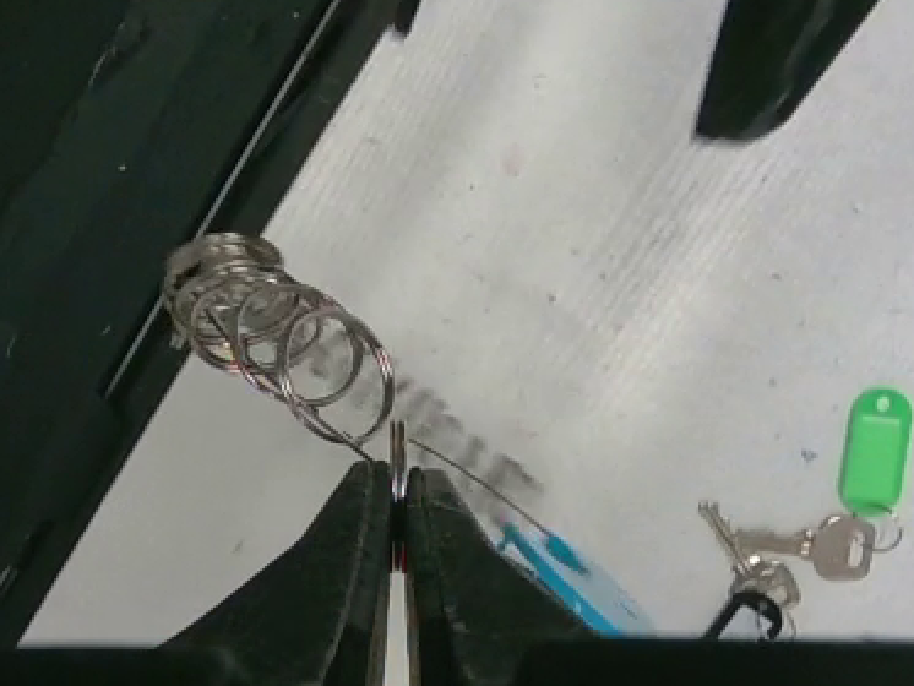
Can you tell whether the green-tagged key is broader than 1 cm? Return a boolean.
True
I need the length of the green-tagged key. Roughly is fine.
Approx. 5 cm
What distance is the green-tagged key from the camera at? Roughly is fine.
Approx. 36 cm
